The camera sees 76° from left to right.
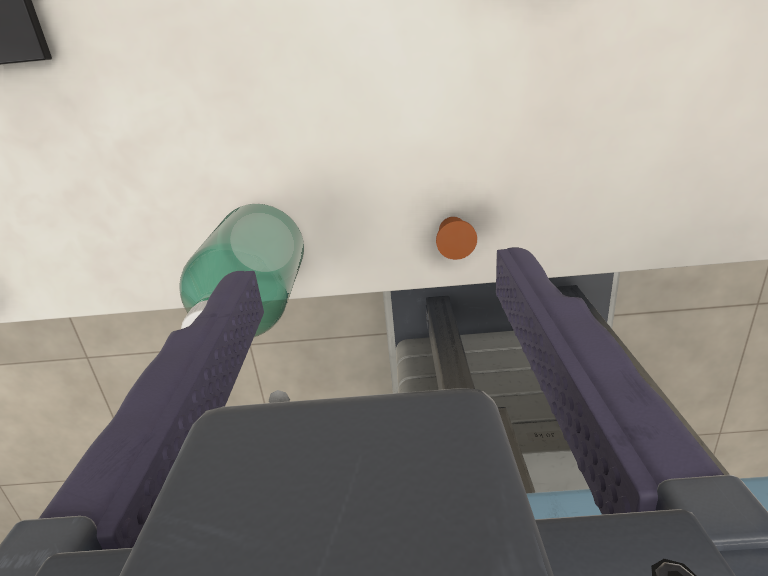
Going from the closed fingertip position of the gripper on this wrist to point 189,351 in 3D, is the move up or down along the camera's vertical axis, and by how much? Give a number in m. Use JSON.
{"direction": "down", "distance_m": 0.018}

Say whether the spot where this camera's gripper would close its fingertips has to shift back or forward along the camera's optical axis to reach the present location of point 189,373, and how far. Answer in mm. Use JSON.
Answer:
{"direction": "back", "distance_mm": 55}

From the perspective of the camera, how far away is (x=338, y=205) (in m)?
0.502

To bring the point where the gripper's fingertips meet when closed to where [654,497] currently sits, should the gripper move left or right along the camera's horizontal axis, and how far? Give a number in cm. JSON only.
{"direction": "right", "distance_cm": 4.3}

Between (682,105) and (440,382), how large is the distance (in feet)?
1.924

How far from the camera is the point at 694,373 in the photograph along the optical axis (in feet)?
5.064

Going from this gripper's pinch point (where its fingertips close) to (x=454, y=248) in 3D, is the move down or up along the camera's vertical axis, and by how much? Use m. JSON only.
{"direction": "up", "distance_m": 0.037}

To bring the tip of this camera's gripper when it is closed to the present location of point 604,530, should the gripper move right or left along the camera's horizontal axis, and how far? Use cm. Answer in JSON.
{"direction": "right", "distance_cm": 2.8}

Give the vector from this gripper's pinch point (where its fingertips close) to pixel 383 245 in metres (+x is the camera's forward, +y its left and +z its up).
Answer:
(0.353, -0.002, 0.043)

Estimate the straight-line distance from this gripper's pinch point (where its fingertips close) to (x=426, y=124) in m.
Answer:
0.338

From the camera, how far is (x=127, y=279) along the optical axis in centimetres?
53.7

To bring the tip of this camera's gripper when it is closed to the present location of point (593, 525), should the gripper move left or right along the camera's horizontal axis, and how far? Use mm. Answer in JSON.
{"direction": "right", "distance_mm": 27}

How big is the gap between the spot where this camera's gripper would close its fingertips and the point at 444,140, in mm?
341

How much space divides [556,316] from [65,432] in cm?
192.0

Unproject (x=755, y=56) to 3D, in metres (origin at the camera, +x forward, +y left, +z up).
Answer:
(0.443, -0.335, 0.209)

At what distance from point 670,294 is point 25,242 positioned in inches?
59.20

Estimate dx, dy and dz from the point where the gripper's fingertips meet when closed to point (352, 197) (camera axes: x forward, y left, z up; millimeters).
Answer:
(329, 30, 90)

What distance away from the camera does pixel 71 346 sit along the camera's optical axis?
1.474 metres

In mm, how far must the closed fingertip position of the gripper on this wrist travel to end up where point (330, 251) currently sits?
362

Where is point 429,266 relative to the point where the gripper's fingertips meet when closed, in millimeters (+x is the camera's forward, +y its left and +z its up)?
(365, -52, 21)
